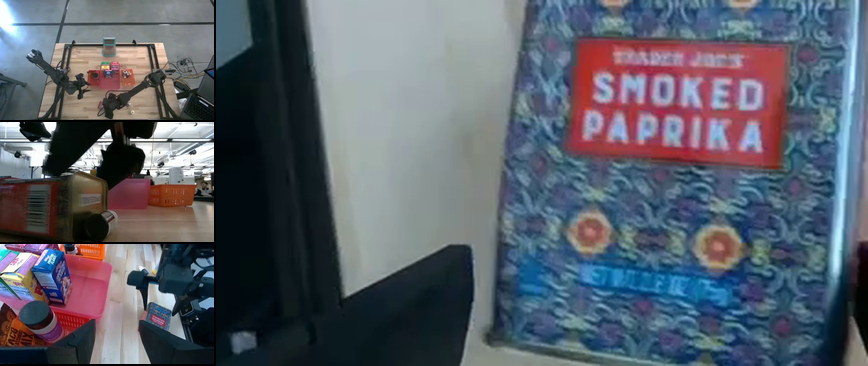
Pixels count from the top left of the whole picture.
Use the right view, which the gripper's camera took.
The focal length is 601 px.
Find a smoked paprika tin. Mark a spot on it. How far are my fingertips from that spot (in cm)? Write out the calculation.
Where the fingertips would meet: at (677, 275), depth ≈ 10.9 cm
Smoked paprika tin: at (691, 150), depth ≈ 10.0 cm
Ahead = object depth - fingertip depth = 10.0 - 10.9 = -0.9 cm
Right of the fingertips ≈ 0.1 cm
Down from the fingertips ≈ -2.2 cm
Total distance = √(ahead² + right² + down²) = √((-0.9)² + 0.1² + (-2.2)²) = 2.4 cm
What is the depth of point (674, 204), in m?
0.10
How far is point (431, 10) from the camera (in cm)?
16.9
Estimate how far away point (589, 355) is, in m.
0.10
